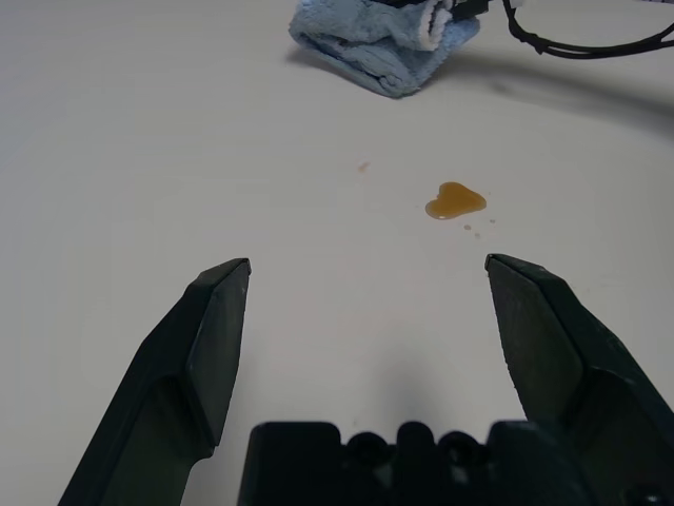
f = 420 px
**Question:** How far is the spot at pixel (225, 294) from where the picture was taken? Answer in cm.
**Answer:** 10.2 cm, roughly.

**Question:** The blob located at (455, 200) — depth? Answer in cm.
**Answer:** 27.6 cm.

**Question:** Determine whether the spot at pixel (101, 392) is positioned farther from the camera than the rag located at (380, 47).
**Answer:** Nope.

